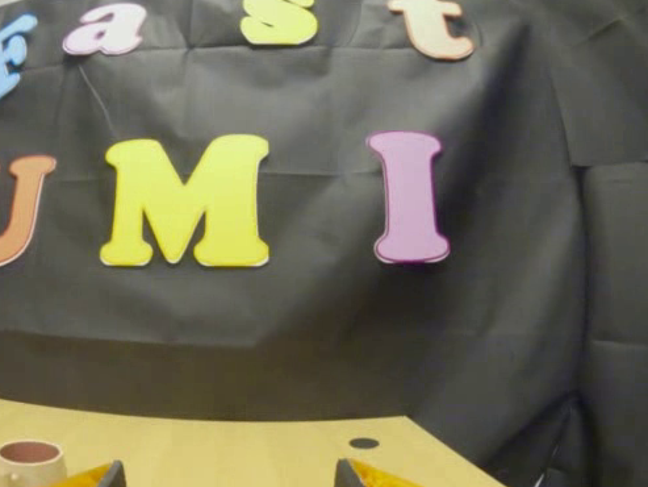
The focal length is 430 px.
What's the 3D distance the spot at x=321, y=446 to the spot at x=205, y=419? Reply in plain English. As the crow flies, the spot at x=321, y=446 to the spot at x=205, y=419 is 26.4 cm.
What's the 3D distance the spot at x=518, y=450 to the spot at x=118, y=435? Reply in plain English. As the crow flies, the spot at x=518, y=450 to the spot at x=118, y=435 is 83.3 cm.
What's the 3D distance the spot at x=379, y=65 to the spot at x=364, y=208? Reply in plain English. As the crow flies, the spot at x=379, y=65 to the spot at x=364, y=208 is 42.1 cm.
depth from camera for the spot at x=205, y=419
Reply in plain English. The distance between the lens and the spot at x=205, y=419 is 75.4 cm.
Range to the spot at x=364, y=208? Reply in plain English. Looking through the camera, the spot at x=364, y=208 is about 82.8 cm away.
how much behind the spot at x=321, y=446 is the spot at x=518, y=450
Reply in plain English. From the viewpoint, the spot at x=518, y=450 is farther than the spot at x=321, y=446 by approximately 12.2 cm.
Report the depth value at the spot at x=379, y=65. Reply in plain English. The z-distance from the camera to the spot at x=379, y=65 is 92.4 cm.
